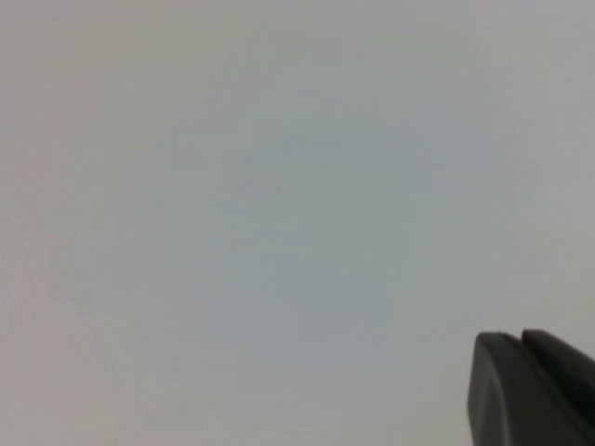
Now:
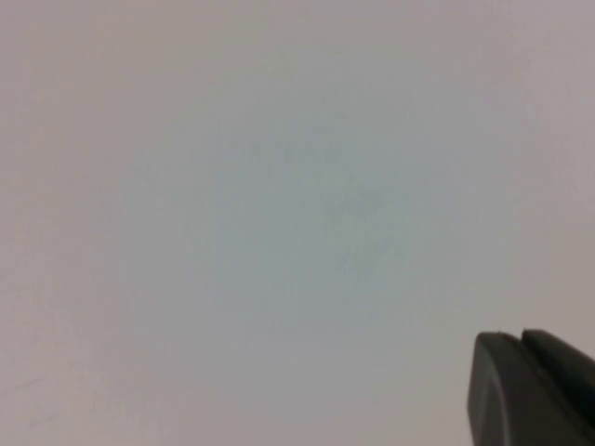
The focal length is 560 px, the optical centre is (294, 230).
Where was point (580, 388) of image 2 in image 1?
on the gripper
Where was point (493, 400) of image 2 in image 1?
on the gripper
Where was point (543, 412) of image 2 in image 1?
on the gripper
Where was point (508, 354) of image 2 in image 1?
on the gripper
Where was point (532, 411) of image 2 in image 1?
on the gripper
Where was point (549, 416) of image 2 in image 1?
on the gripper
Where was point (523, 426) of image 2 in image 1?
on the gripper
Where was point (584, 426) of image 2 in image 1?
on the gripper
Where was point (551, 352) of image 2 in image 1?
on the gripper
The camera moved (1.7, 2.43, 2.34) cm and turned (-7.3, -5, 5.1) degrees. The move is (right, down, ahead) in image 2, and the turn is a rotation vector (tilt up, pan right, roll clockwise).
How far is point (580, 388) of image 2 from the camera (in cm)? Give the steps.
In image 1: it moves with the camera, so can't triangulate
Depth ≈ 8.8 cm
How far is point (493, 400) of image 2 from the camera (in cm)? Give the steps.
In image 1: it moves with the camera, so can't triangulate
Depth ≈ 9.5 cm
